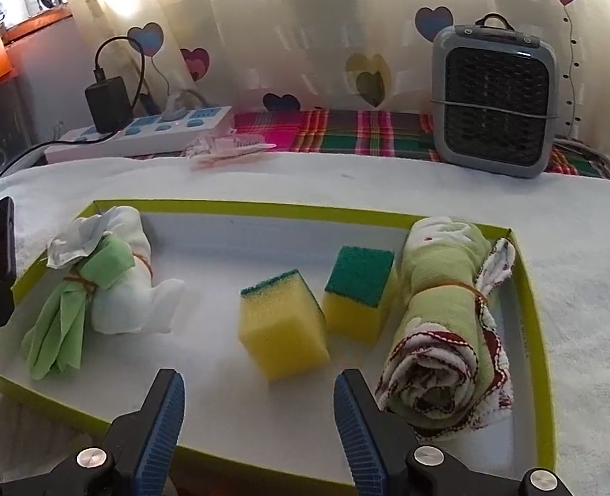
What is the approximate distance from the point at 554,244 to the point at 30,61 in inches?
28.55

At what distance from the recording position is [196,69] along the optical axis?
19.27 inches

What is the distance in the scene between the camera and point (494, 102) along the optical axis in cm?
30.8

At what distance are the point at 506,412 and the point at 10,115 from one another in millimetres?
736

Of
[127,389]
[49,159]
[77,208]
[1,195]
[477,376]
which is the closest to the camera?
[477,376]

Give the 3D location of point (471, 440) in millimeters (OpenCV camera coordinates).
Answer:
(74, 79, 147)

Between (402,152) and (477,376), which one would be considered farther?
(402,152)

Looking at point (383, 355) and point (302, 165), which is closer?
point (383, 355)

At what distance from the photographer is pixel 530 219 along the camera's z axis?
27.2 cm

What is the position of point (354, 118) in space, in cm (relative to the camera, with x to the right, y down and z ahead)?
(6.2, -15.6, 46.8)

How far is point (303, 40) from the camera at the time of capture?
1.430ft

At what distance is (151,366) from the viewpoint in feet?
0.607

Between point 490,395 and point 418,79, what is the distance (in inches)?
16.07

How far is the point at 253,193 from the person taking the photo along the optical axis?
1.029ft

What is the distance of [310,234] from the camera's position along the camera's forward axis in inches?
9.35

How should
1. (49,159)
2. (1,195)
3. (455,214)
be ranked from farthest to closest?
(49,159) → (1,195) → (455,214)

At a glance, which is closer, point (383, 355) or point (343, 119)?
point (383, 355)

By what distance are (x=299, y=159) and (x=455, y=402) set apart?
11.07 inches

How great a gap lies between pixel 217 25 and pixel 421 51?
238 millimetres

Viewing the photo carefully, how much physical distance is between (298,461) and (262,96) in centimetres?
44.9

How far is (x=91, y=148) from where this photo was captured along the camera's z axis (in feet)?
1.426

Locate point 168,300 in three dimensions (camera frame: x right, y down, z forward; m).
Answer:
(-0.065, 0.025, 0.185)

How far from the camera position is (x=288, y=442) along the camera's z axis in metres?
0.153
